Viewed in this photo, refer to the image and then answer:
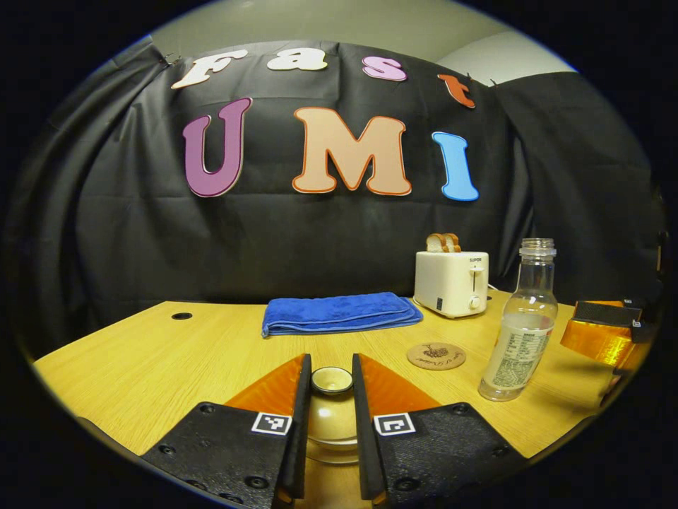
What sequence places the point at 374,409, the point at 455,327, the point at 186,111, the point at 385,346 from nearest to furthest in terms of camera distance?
the point at 374,409, the point at 385,346, the point at 455,327, the point at 186,111

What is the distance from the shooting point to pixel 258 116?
53.7 cm

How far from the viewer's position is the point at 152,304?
53.9 cm

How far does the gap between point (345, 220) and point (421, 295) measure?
12.05 inches

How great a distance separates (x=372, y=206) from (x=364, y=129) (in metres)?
0.276

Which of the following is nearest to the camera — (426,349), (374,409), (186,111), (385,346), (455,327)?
(374,409)

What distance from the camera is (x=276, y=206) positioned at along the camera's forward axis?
0.577 m

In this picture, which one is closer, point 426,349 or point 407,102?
point 426,349

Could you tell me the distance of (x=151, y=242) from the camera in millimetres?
518

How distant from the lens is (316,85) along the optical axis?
0.550 m

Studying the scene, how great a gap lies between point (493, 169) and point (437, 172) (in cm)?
24.7

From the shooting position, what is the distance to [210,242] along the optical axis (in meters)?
0.568

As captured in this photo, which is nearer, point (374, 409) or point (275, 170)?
point (374, 409)

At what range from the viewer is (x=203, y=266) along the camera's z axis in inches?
22.52

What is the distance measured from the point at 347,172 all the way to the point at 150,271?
2.284 feet

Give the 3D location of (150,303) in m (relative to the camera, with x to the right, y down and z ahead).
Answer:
(-0.620, 0.182, 0.538)

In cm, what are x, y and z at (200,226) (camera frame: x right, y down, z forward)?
(-39.8, -9.3, 55.8)

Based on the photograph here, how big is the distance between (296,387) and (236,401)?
0.115 ft

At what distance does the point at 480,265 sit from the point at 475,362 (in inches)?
9.17

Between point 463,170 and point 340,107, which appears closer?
point 340,107

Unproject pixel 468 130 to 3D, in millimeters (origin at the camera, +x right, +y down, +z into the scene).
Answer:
(481, -519, 614)

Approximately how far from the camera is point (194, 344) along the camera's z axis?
0.999 feet

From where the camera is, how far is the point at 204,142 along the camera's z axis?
497 mm
